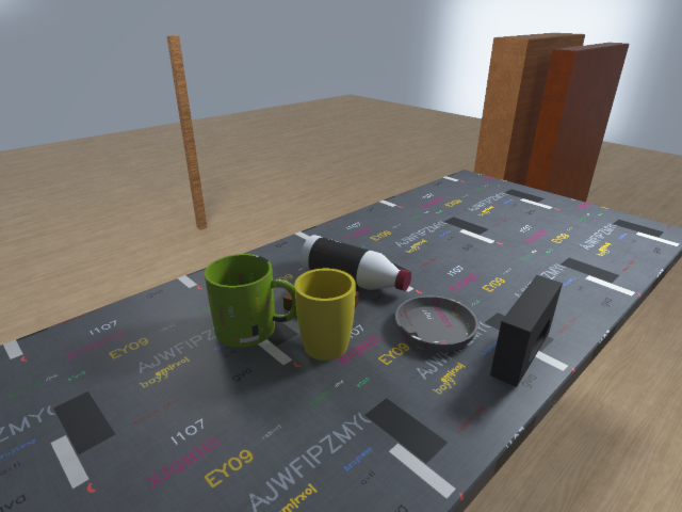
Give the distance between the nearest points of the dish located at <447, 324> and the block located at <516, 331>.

3.9 cm

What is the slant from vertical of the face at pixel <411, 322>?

90°

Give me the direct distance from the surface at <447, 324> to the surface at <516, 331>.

13.3 cm

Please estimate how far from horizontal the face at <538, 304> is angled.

0°

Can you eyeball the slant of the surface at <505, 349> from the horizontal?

90°

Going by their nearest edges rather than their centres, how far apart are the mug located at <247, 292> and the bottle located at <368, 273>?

11.1 cm

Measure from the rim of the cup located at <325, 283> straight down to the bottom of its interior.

8.9 cm

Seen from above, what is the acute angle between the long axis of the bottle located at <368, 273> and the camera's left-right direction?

31°

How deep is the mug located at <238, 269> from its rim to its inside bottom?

8.4 cm

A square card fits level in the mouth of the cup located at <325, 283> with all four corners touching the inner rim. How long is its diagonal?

6.4 cm

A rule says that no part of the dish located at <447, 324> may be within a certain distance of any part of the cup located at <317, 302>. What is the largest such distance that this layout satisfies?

6.4 cm

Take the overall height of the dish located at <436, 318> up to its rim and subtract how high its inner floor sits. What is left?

1.4 cm

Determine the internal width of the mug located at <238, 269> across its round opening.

7.7 cm

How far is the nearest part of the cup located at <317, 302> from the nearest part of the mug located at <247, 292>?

0.6 cm

